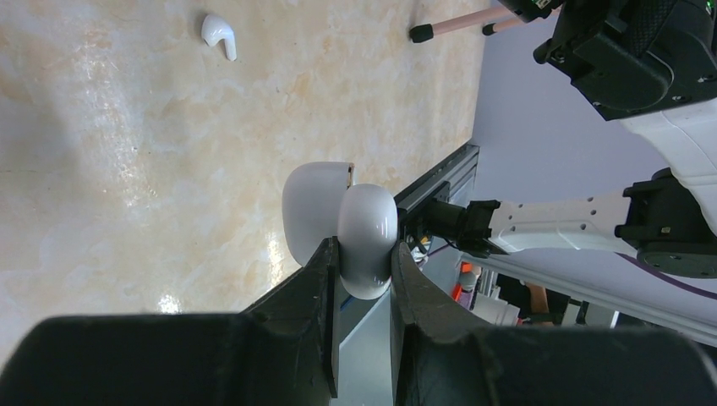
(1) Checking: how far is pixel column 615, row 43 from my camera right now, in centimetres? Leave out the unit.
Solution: 16.6
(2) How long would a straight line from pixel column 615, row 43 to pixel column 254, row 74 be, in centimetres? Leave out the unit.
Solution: 22.0
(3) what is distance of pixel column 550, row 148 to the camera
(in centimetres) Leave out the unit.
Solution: 79.6
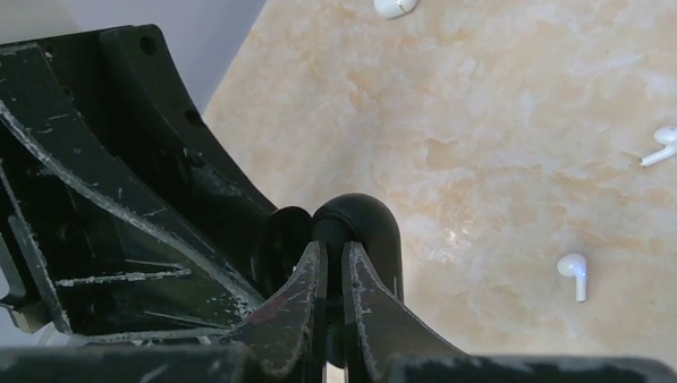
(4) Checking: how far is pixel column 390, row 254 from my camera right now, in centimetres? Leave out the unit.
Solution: 15.9
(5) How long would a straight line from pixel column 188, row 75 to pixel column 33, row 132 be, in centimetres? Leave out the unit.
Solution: 53.2
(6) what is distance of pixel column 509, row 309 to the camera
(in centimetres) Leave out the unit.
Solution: 34.9
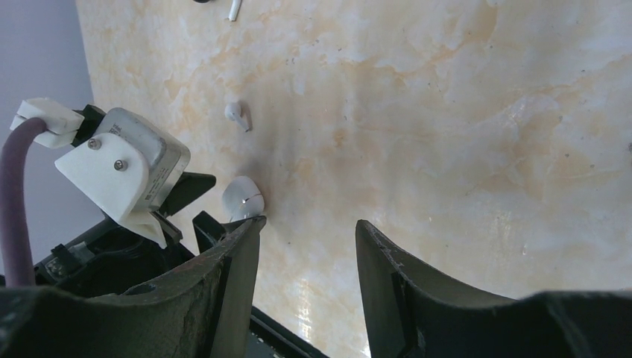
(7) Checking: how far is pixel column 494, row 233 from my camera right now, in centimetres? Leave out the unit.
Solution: 18.3
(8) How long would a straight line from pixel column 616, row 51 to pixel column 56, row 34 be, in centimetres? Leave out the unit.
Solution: 79.7
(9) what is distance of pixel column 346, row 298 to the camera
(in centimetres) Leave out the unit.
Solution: 27.3
